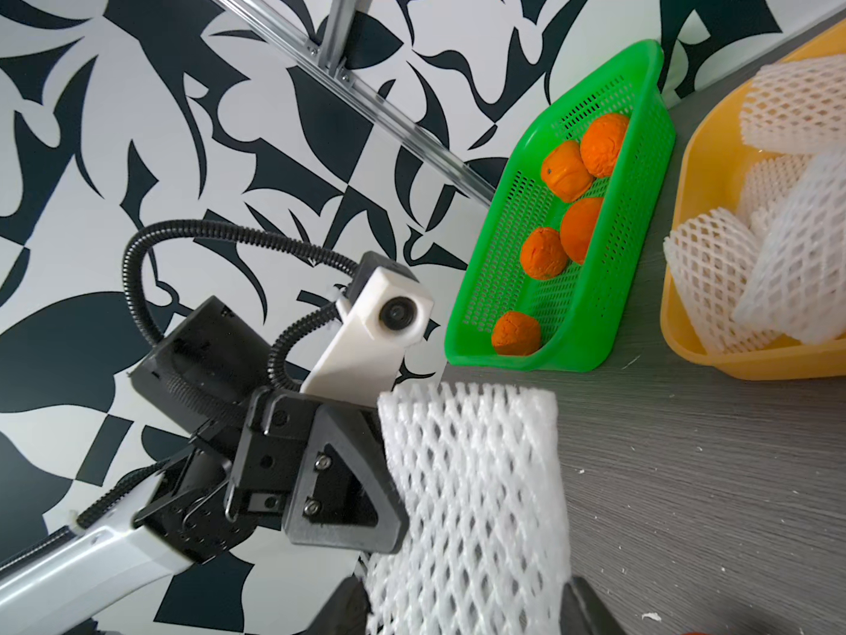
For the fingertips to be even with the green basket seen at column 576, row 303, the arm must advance 29.0 centimeters.
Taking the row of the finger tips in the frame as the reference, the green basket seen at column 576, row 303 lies above it.
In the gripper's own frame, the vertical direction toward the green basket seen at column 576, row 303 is down.
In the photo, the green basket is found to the right of the gripper.
